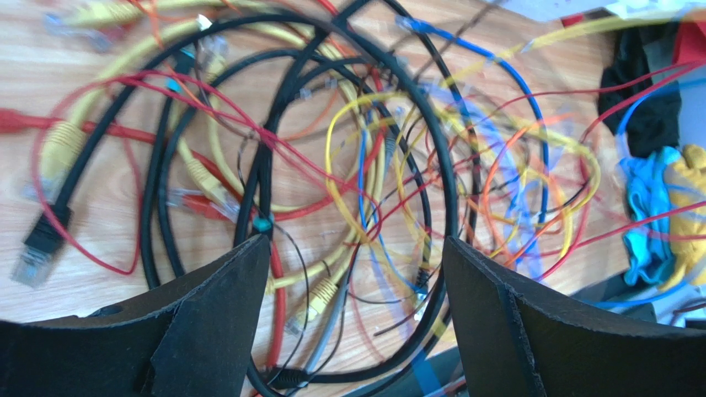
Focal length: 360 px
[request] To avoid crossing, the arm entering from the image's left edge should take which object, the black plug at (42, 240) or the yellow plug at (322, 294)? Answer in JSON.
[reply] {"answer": "the black plug"}
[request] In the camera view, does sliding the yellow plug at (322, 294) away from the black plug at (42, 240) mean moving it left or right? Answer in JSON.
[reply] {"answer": "right"}
